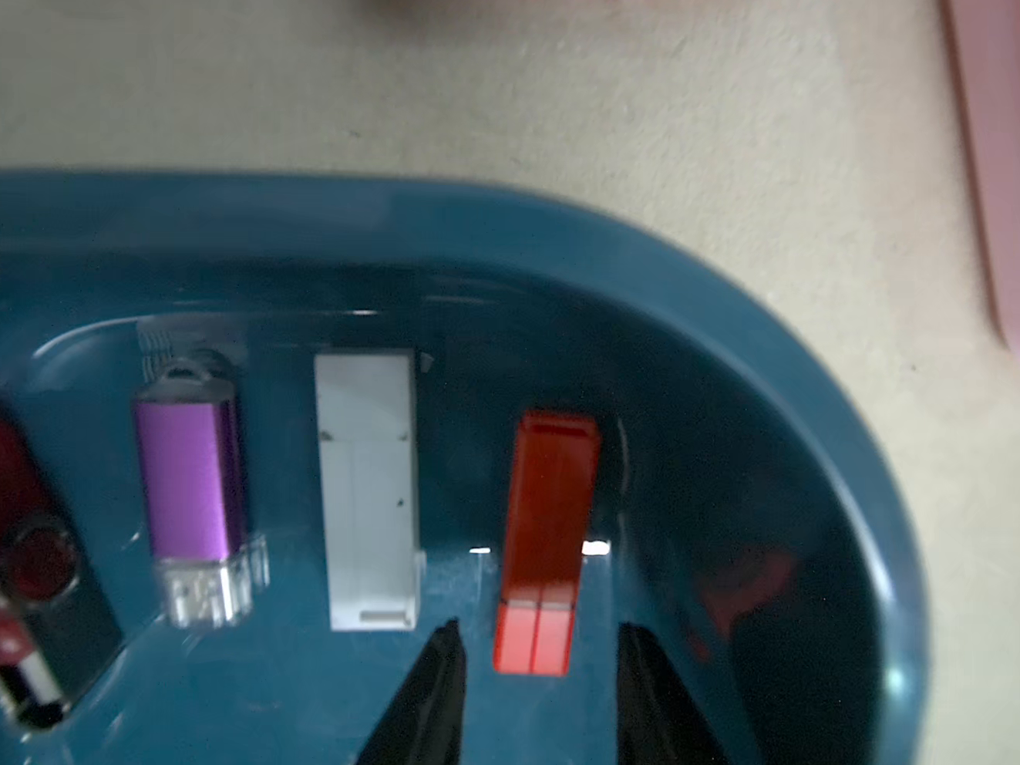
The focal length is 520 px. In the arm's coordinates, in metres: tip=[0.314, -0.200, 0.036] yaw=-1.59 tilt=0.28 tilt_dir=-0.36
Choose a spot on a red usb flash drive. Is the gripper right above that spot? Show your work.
Red usb flash drive: pixel (550, 504)
Going straight down, the gripper lands at: (546, 613)
Offset right in the image ~ 0.001 m
Offset up in the image ~ 0.023 m
Image right, in the arm's axes = (cos(yaw), sin(yaw)) = (cos(-1.59), sin(-1.59)) = (-0.019, -1.000)
Image up, in the arm's axes = (-sin(yaw), cos(yaw)) = (1.000, -0.019)
Move = offset right * image right + offset up * image up = 0.001 * (-0.019, -1.000) + 0.023 * (1.000, -0.019) = (0.023, -0.001) m
Goal = tip + move = (0.314, -0.200) + (0.023, -0.001) = (0.337, -0.201) m
Distance to move = sqrt(0.023**2 + (-0.001)**2) = 0.023 m
Lined up (within 0.02 m)? 0.023 >= 0.02, so no
